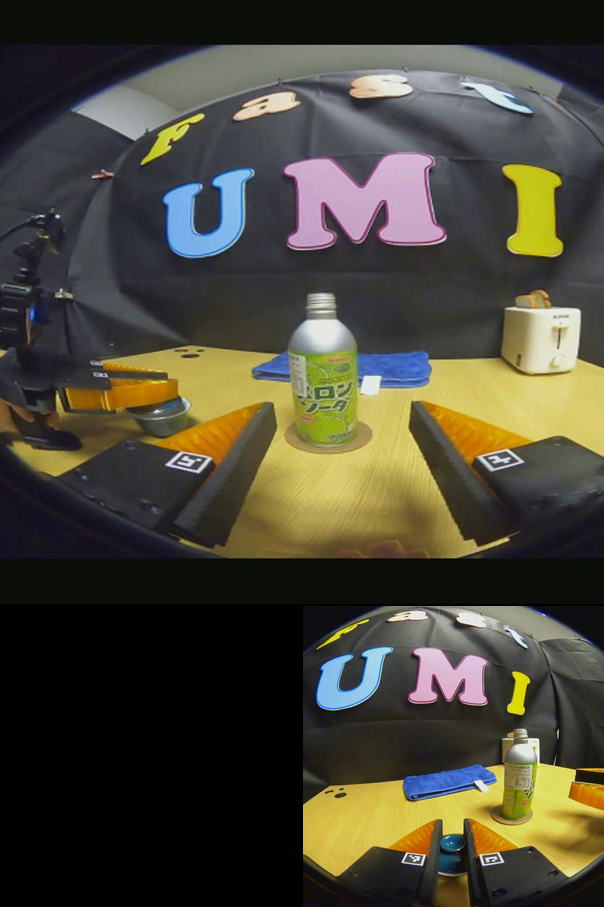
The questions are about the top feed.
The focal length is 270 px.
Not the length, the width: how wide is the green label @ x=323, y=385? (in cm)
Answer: That'd be about 6.2 cm.
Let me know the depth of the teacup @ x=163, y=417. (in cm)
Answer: 21.5 cm, roughly.
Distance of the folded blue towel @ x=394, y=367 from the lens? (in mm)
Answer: 491 mm or so.
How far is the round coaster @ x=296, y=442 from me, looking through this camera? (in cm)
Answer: Approximately 26.3 cm.
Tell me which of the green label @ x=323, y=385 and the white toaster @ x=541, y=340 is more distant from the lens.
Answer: That's the white toaster.
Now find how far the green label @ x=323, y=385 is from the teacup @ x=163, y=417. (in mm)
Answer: About 182 mm.
